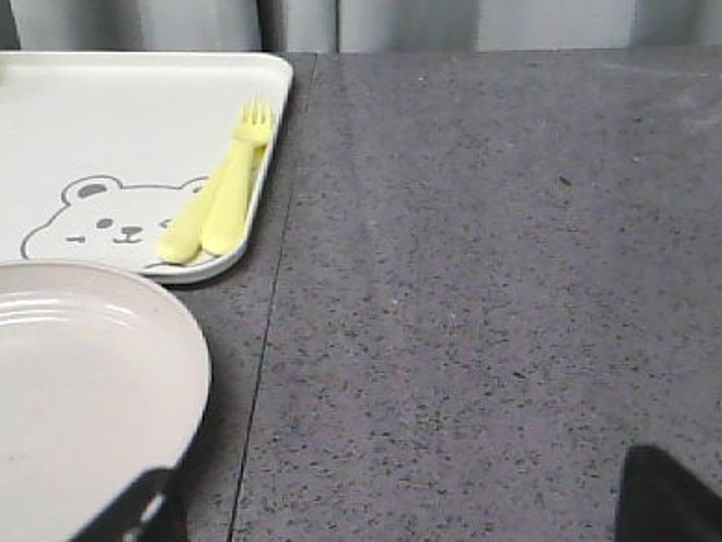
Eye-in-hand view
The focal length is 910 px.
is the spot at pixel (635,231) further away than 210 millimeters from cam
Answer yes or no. yes
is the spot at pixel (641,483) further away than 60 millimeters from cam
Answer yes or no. yes
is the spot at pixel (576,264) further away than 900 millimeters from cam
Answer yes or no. no
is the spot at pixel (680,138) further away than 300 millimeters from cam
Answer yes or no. yes
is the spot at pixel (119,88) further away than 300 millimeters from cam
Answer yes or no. yes
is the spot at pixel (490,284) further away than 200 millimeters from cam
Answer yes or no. yes
